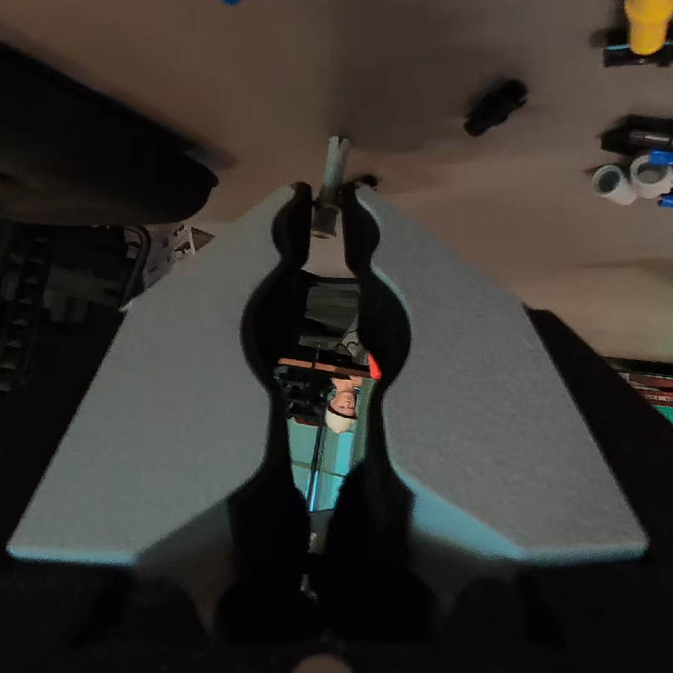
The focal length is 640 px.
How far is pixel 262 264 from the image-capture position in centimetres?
10.4

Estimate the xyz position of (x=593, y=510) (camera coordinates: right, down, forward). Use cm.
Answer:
(2.7, 1.7, 7.1)

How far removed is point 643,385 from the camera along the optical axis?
0.82 metres

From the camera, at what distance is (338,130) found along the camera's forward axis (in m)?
0.14

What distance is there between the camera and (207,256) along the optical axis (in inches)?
4.19

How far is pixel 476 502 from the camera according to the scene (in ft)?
0.23

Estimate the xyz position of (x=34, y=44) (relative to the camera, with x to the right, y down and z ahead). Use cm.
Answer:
(-6.0, -5.9, 12.1)

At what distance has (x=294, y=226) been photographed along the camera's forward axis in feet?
0.39

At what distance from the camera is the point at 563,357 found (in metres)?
0.09

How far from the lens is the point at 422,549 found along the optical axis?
7.4 cm

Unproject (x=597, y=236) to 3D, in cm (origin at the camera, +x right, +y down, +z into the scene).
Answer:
(8.2, -3.3, 19.8)

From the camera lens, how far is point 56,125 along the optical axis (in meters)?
0.13
